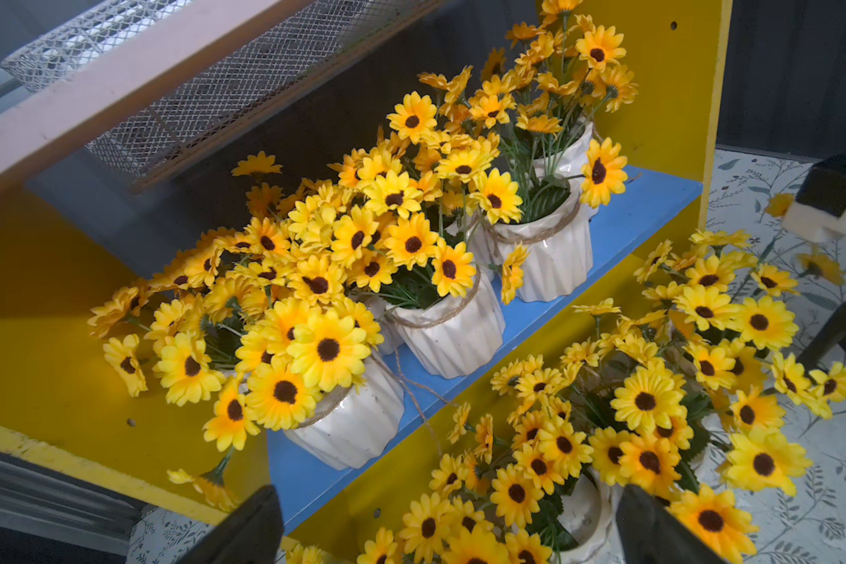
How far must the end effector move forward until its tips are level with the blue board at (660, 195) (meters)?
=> Approximately 0.293 meters
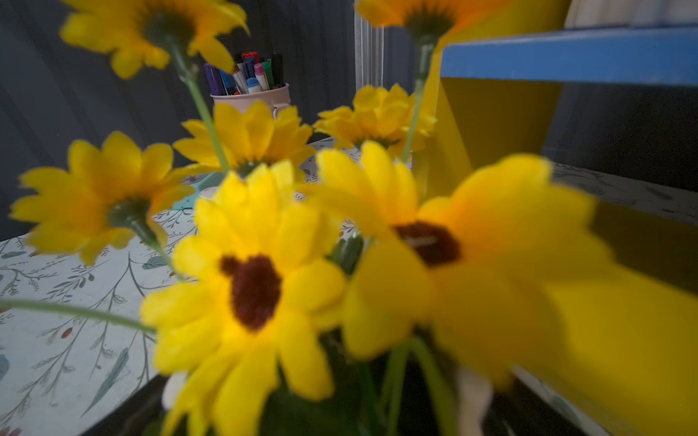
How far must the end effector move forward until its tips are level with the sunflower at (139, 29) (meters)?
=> Approximately 0.034 meters
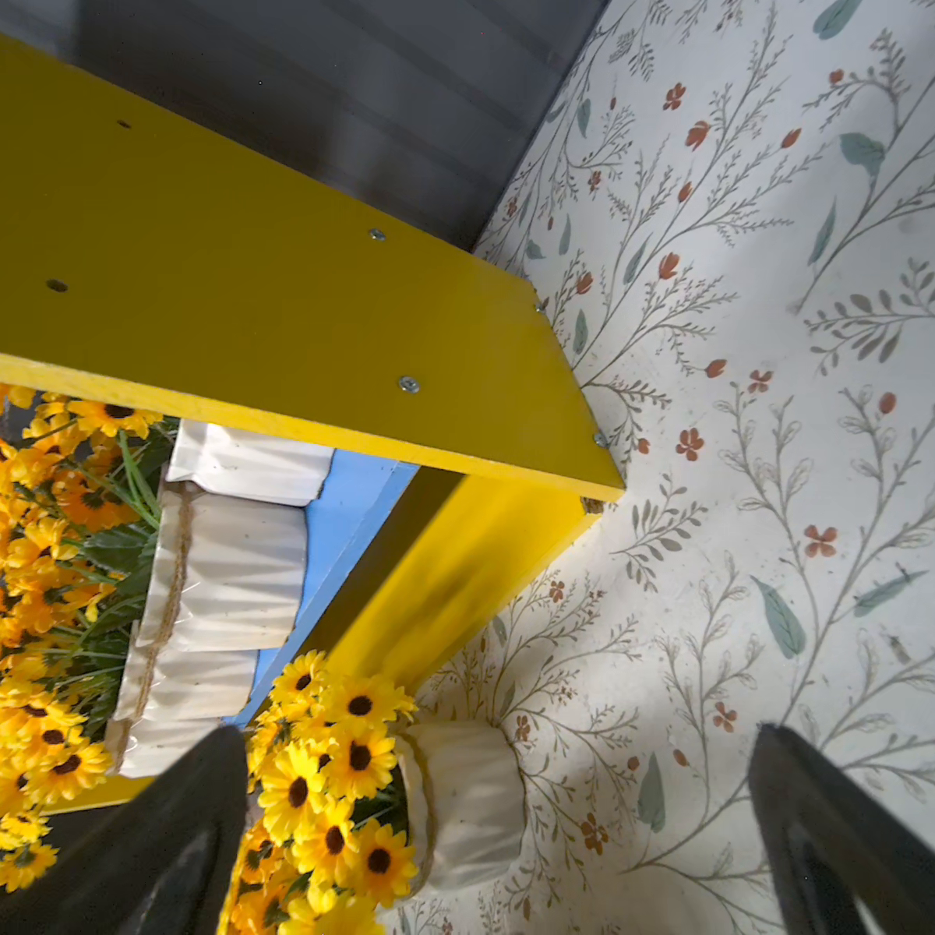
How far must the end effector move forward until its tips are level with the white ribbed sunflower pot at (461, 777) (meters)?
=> Approximately 0.147 meters
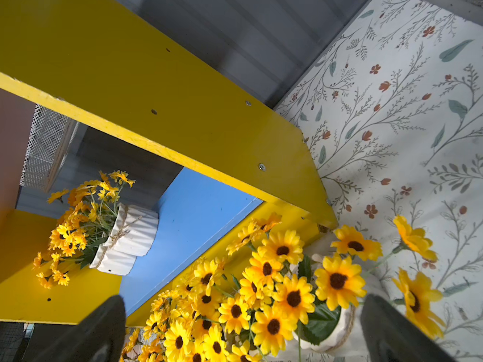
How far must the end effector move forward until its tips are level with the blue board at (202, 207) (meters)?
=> Approximately 0.252 meters
